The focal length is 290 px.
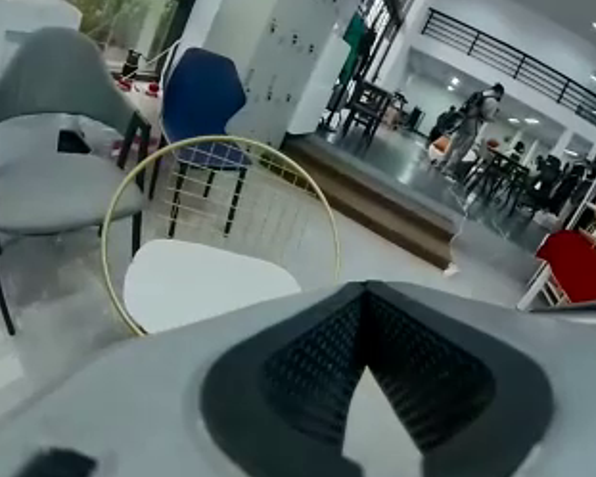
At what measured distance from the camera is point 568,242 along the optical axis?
5.073ft

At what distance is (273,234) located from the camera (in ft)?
5.743

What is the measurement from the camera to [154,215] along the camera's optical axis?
1.463 meters

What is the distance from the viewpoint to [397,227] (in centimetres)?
223.4

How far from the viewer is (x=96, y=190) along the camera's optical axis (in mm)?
767

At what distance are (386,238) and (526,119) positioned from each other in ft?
10.714

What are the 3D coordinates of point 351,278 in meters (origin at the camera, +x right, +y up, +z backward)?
(0.298, -0.235, -1.677)

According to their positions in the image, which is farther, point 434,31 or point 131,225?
point 434,31

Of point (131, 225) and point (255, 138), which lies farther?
point (255, 138)

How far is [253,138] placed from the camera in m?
2.134

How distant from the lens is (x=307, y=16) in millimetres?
1605

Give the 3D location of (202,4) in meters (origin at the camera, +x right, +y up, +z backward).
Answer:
(-0.734, 1.504, -1.527)

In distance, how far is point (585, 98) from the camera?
8.392 ft

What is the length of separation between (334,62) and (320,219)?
4.931ft

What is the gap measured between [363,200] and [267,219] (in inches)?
37.83

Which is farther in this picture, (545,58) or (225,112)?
(545,58)

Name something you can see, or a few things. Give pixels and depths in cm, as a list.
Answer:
- cushion (204, 282): 70.1 cm

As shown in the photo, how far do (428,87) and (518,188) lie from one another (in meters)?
2.083
